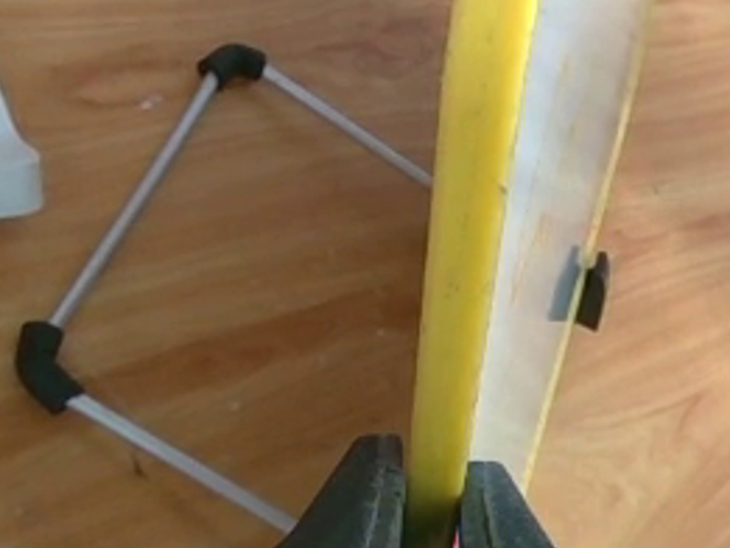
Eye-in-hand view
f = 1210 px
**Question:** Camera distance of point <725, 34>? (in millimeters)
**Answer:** ~672 mm.

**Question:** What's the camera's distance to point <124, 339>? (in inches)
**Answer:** ~14 in.

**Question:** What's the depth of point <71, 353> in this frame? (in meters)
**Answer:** ~0.33 m.

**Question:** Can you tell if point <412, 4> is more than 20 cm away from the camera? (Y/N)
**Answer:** Y.

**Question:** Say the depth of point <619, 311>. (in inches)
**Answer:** ~20 in.

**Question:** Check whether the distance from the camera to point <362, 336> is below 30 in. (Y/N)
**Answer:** Y.

